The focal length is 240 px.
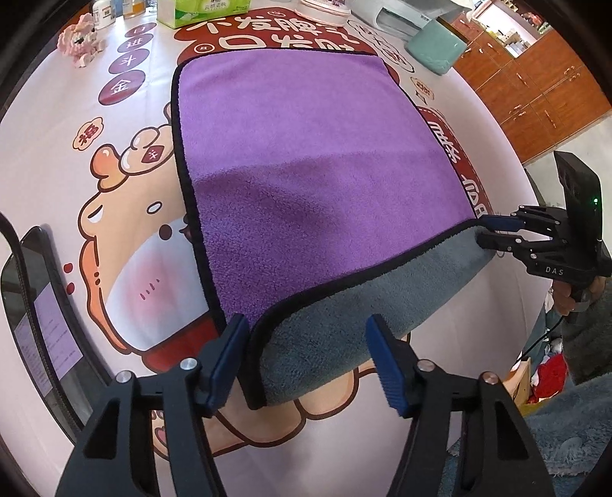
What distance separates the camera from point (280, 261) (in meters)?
0.142

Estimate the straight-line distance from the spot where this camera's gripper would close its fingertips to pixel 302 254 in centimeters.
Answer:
4.1

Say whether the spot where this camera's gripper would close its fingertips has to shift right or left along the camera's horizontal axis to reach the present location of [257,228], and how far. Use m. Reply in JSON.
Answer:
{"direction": "left", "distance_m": 0.029}

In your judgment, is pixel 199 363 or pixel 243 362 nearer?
pixel 199 363

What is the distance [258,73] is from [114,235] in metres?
0.193

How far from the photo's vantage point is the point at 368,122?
0.201 metres

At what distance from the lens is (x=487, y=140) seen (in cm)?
33.8

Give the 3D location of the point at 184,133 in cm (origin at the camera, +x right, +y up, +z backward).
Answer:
(-9.0, 9.4, -14.2)

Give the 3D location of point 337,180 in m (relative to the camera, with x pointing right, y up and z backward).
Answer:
(0.025, 0.059, -0.169)

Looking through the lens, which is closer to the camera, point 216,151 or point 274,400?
point 274,400

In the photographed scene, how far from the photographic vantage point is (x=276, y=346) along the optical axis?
0.114m

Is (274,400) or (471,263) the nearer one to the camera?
(274,400)

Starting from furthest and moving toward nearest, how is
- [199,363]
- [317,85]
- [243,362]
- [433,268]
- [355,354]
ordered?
[317,85]
[433,268]
[355,354]
[243,362]
[199,363]

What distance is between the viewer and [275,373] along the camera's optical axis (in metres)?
0.109

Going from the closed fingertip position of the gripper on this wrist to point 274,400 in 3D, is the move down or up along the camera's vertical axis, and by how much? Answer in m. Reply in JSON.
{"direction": "down", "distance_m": 0.038}

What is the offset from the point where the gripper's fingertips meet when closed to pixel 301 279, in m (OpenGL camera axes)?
(-0.001, 0.023, -0.013)

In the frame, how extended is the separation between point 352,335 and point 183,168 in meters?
0.153

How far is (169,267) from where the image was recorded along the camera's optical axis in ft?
0.409

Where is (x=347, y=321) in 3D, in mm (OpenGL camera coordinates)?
(25, -36, -132)

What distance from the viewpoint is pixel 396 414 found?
5.77 inches

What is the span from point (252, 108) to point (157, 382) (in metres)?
0.197

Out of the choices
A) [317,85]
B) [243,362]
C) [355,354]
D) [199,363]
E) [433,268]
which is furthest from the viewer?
[317,85]

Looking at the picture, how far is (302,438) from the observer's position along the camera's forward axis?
0.405 ft

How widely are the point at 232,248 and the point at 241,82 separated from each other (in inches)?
6.32

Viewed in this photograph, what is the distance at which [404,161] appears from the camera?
203mm

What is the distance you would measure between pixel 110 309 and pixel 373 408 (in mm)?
191

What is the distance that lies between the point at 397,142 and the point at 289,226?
0.157m
